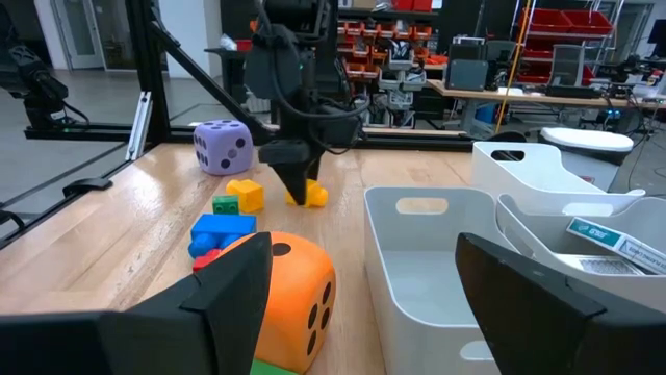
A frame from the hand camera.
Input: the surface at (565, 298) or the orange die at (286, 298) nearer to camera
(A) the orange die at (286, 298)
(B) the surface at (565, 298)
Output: B
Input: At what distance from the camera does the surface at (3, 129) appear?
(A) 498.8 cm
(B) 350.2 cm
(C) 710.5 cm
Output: B
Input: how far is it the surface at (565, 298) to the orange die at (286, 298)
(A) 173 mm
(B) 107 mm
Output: A
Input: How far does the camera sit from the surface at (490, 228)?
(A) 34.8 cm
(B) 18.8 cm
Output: A
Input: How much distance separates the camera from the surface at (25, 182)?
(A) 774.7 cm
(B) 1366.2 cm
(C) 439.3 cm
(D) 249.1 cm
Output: D
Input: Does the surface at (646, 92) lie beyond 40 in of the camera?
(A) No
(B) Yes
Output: B
